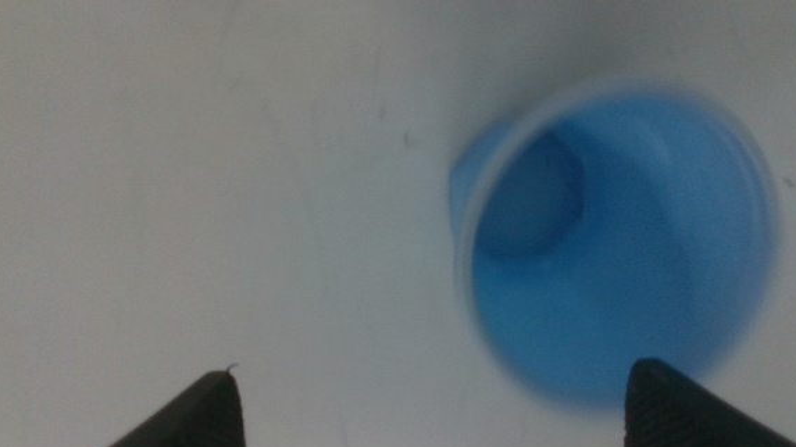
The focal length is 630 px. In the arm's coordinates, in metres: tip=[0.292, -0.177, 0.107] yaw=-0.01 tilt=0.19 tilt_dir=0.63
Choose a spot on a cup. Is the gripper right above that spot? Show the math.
Cup: at (611, 243)
Spot straight below the gripper: (387, 267)
Offset right in the image ≈ 0.073 m
Offset up in the image ≈ 0.005 m
Image right, in the arm's axes = (cos(yaw), sin(yaw)) = (cos(-0.01), sin(-0.01)) = (1.000, -0.010)
Image up, in the arm's axes = (-sin(yaw), cos(yaw)) = (0.010, 1.000)
Move = offset right × image right + offset up × image up = 0.073 × (1.000, -0.010) + 0.005 × (0.010, 1.000) = (0.073, 0.004) m
New position = tip + move = (0.292, -0.177) + (0.073, 0.004) = (0.365, -0.173) m
Length of the move = √(0.073² + 0.004²) = 0.073 m
Lined up (within 0.02 m)? 0.073 ≥ 0.02, so no
